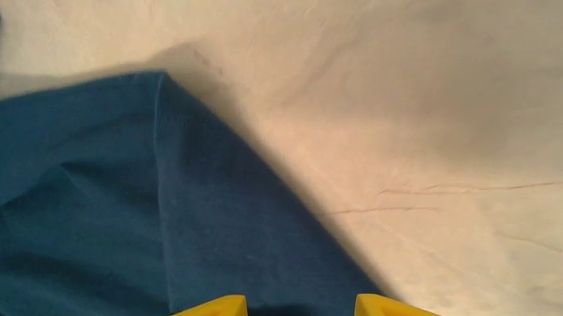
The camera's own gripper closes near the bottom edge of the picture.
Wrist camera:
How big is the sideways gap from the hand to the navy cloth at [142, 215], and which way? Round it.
Left 8 centimetres
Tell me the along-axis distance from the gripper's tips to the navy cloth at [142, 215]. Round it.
9 centimetres
